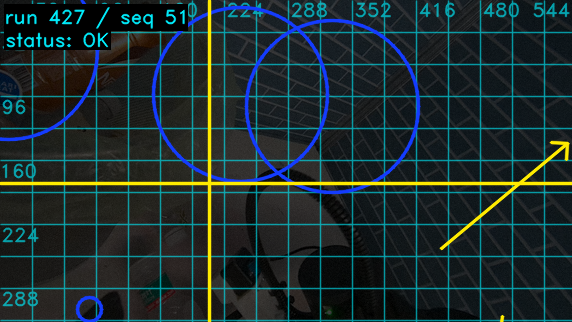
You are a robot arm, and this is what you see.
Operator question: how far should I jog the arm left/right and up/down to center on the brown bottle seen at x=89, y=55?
left 13.7cm / up 5.6cm
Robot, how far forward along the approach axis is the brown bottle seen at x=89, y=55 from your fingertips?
17.9cm
